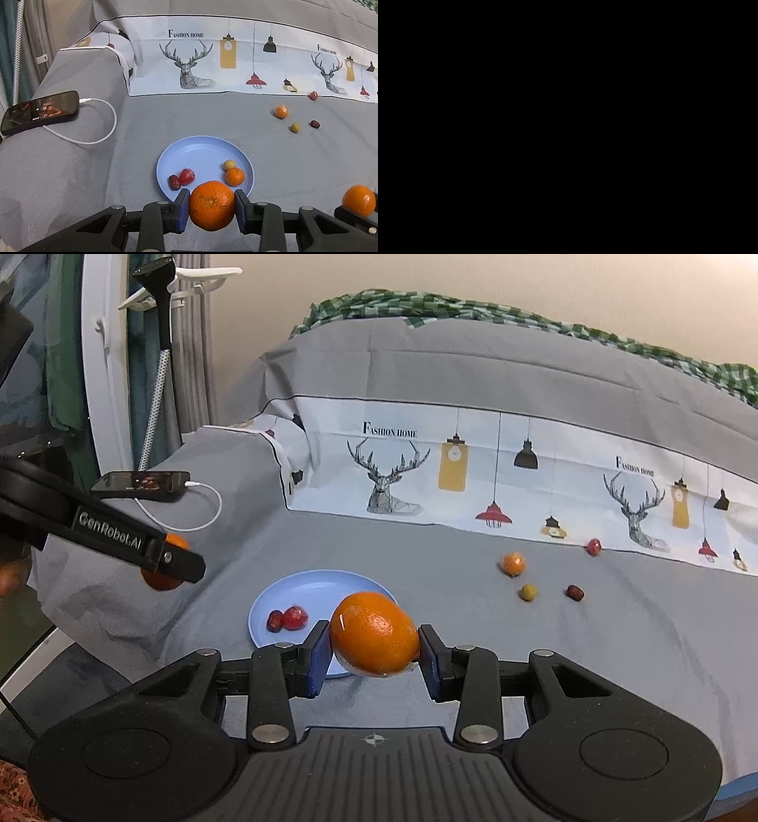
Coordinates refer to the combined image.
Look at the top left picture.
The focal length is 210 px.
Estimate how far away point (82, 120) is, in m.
0.314
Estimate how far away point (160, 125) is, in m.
0.540
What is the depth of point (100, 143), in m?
0.351
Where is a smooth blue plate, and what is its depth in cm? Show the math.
Location: (188, 152)
Endpoints: (156, 170), (250, 163)
Apparent span = √((250 − 156)² + (170 − 163)²) = 94 px
True span ≈ 20.2 cm
Depth = focal length × true span / apparent span = 210 × 20.2 / 94 = 45.1 cm
